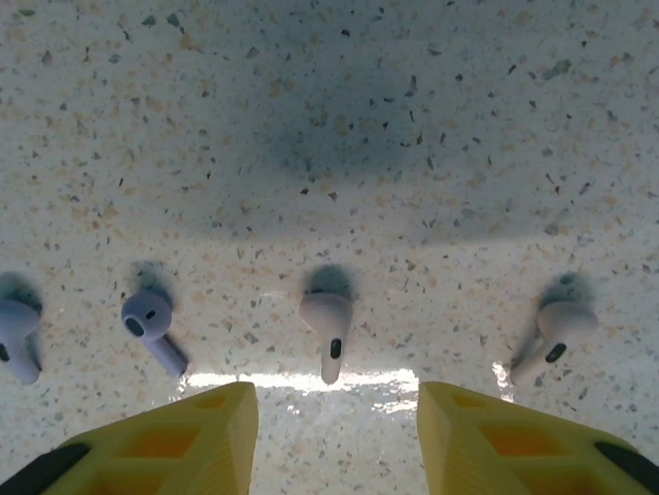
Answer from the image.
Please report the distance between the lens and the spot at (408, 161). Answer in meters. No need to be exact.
The spot at (408, 161) has a depth from the camera of 0.12 m.
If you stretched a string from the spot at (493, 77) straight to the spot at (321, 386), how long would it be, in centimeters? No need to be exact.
The straight-line distance between the spot at (493, 77) and the spot at (321, 386) is 11 cm.
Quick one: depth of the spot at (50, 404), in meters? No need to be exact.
Looking through the camera, the spot at (50, 404) is about 0.15 m away.
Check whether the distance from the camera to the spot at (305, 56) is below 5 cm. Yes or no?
No.
